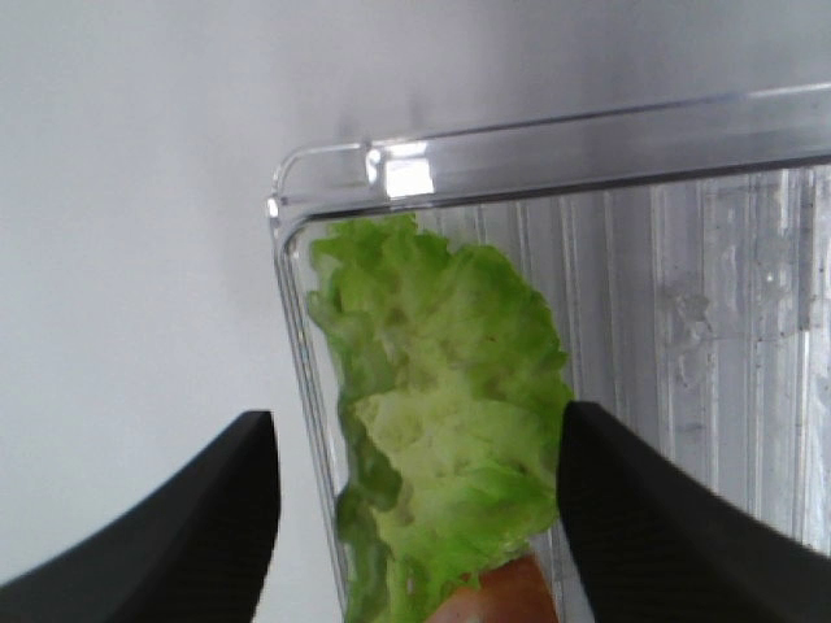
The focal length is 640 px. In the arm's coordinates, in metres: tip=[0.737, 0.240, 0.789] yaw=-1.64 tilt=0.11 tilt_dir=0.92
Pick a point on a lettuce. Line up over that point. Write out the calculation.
Lettuce: at (448, 357)
Spot straight below the gripper: (426, 359)
Offset right in the image: about 0.006 m
Offset up in the image: about -0.001 m
Image right, in the arm's axes = (cos(yaw), sin(yaw)) = (cos(-1.64), sin(-1.64)) = (-0.069, -0.998)
Image up, in the arm's axes = (-sin(yaw), cos(yaw)) = (0.998, -0.069)
Move = offset right * image right + offset up * image up = 0.006 * (-0.069, -0.998) + (-0.001) * (0.998, -0.069) = (-0.001, -0.006) m
Goal = tip + move = (0.737, 0.240) + (-0.001, -0.006) = (0.736, 0.234) m
Distance to move = sqrt((-0.001)^2 + (-0.006)^2) = 0.006 m
Lined up to begin with (within 0.02 m)? 0.006 < 0.02, so yes
